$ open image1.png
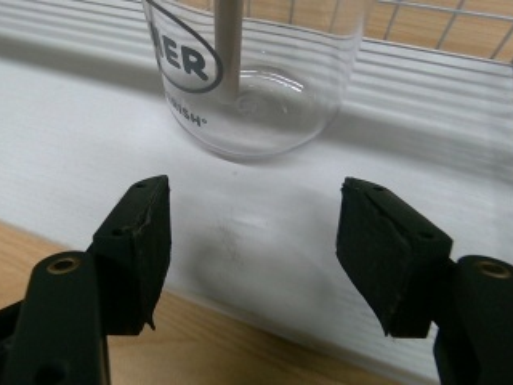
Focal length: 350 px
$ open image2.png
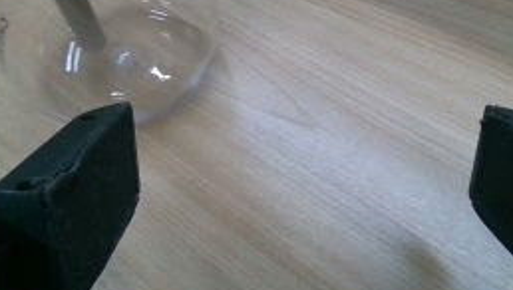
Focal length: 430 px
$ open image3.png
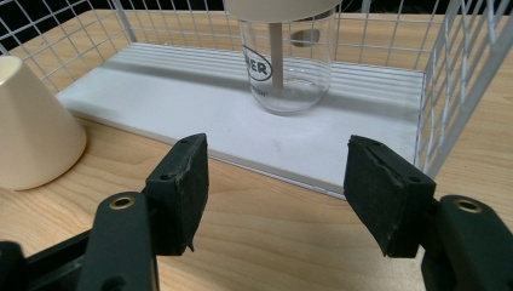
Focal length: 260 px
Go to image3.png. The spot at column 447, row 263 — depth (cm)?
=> Estimated at 6.5 centimetres.
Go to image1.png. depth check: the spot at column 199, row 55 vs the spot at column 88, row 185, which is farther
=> It would be the spot at column 88, row 185.
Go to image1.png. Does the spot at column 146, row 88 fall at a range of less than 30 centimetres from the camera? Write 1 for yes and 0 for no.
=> 1
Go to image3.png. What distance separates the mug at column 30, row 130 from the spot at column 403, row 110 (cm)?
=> Estimated: 30.7 centimetres.
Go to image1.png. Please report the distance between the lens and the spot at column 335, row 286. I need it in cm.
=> About 11.1 centimetres from the camera.
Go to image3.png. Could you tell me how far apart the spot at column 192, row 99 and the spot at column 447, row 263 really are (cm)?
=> The distance is about 24.8 centimetres.
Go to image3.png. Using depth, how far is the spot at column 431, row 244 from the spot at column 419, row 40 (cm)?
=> 32.3 centimetres
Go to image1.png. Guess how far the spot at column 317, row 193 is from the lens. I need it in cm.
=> It's about 13.2 centimetres away.
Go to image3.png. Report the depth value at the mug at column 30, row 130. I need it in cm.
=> Depth: 21.4 centimetres.
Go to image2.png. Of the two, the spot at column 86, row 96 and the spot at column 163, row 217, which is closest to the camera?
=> That's the spot at column 163, row 217.
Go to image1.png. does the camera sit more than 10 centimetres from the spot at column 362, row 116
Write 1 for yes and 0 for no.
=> 1
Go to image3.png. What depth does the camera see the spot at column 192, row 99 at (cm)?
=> Somewhere near 27.1 centimetres.
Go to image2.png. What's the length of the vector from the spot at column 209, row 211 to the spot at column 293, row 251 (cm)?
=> About 2.7 centimetres apart.
